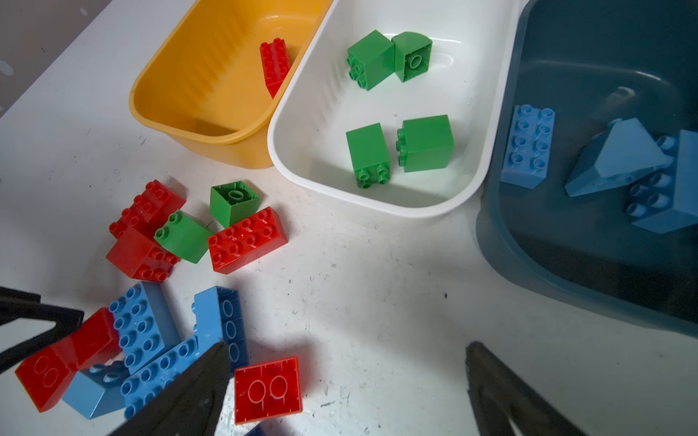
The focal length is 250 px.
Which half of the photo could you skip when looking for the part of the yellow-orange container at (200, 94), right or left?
Right
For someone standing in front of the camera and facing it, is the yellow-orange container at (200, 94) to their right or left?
Right
